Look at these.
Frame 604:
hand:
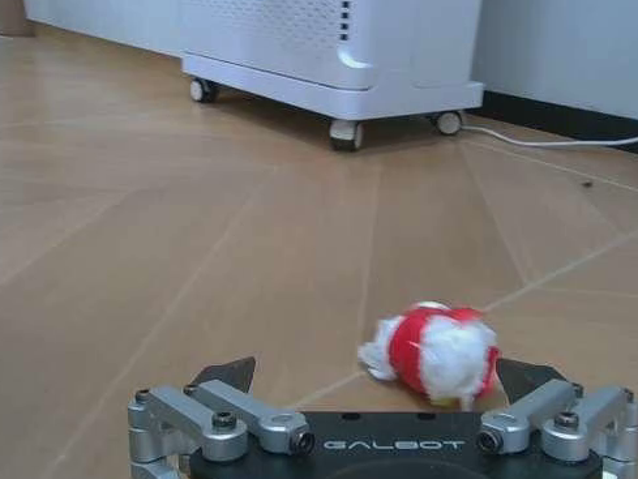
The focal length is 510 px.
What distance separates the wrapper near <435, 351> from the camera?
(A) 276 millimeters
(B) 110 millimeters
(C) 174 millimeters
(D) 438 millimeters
A
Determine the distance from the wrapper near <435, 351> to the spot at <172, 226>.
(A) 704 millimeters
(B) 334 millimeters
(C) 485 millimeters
B
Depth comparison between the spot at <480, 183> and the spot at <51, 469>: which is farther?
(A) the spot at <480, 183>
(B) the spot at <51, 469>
A
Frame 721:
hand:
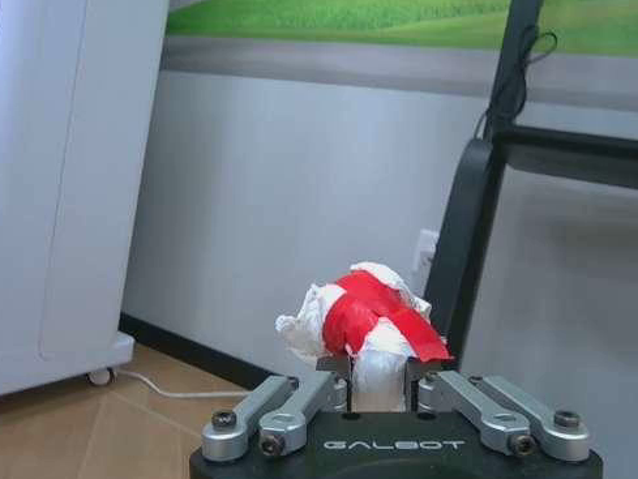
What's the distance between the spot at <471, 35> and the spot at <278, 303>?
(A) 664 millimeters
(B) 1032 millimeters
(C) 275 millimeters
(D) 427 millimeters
A
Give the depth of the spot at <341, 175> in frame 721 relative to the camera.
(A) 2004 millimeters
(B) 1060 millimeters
B
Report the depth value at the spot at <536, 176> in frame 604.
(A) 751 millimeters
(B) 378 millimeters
A
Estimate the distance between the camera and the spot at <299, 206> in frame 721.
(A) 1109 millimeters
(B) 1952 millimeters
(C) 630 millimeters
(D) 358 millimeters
A
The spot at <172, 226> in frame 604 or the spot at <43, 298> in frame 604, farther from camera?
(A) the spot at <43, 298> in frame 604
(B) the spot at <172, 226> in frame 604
B
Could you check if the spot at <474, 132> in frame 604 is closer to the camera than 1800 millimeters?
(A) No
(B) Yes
B
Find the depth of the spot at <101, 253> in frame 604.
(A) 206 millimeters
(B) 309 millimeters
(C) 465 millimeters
C
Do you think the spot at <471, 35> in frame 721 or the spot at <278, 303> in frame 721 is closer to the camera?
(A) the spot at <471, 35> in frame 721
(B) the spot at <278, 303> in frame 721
A
